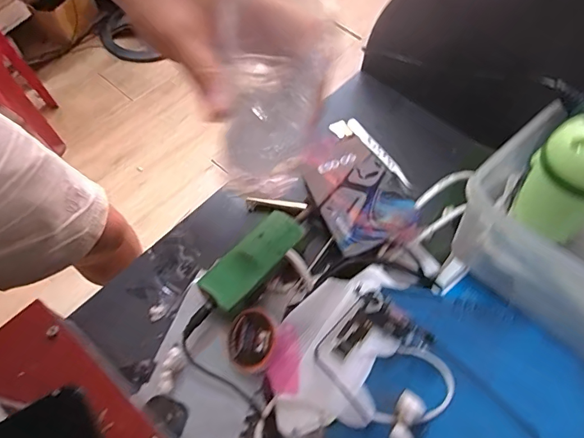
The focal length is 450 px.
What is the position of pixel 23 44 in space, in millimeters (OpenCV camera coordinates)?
(-925, -601, 1573)

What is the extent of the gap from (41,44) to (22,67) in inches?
11.90

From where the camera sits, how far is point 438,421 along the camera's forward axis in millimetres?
296

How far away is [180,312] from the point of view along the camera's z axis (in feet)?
1.271

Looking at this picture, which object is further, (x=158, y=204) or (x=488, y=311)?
(x=158, y=204)

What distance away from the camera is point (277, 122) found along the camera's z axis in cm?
25.7

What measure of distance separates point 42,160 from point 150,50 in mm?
1228

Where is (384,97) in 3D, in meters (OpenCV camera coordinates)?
(0.109, -0.142, 0.520)

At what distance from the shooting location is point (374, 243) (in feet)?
1.244

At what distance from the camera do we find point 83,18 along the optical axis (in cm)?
171.5

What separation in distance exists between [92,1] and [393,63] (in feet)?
5.299

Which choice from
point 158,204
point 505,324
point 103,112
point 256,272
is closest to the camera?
point 505,324

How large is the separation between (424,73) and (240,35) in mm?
279

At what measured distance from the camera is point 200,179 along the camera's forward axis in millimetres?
1417

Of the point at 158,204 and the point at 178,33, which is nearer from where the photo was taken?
the point at 178,33

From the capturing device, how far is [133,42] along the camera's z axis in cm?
165.7

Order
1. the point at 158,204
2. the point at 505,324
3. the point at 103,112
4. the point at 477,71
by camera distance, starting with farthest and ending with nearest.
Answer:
the point at 103,112
the point at 158,204
the point at 477,71
the point at 505,324

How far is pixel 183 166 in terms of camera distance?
143.7cm

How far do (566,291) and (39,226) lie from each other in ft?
1.930

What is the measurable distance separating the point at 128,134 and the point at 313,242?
125.8 cm

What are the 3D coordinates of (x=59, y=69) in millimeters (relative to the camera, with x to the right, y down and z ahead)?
(-818, -528, 1605)

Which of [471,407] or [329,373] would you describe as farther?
[329,373]

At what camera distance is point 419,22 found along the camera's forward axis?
0.453 m
